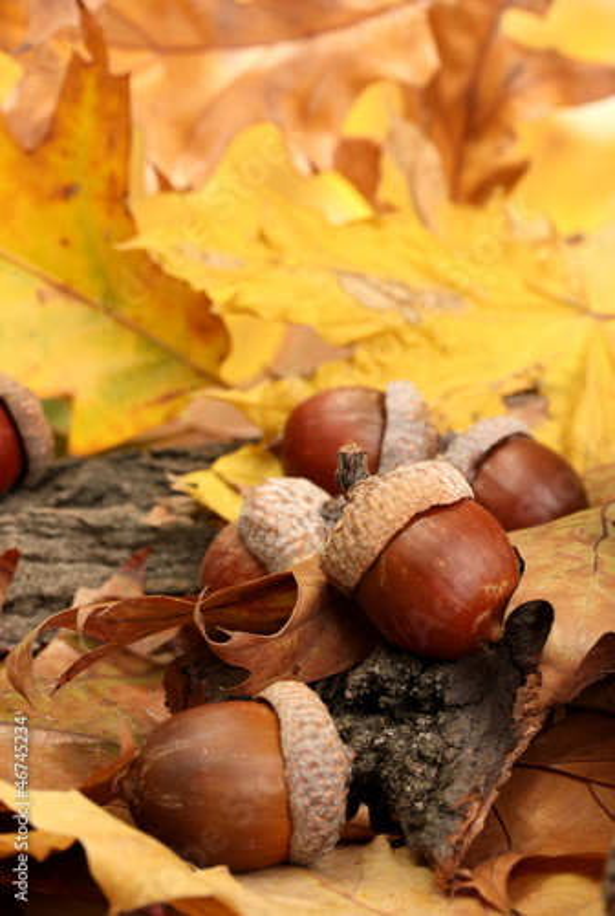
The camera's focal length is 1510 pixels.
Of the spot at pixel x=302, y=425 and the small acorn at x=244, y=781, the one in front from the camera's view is the small acorn at x=244, y=781.
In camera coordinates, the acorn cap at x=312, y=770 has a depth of 7 inches.
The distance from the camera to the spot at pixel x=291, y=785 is 7 inches.
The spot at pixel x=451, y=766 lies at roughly 7 inches from the camera.
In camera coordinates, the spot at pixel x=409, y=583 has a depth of 7 inches.
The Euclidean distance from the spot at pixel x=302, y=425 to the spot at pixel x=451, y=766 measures 3 inches.
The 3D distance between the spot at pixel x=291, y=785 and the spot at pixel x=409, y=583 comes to 1 inch.
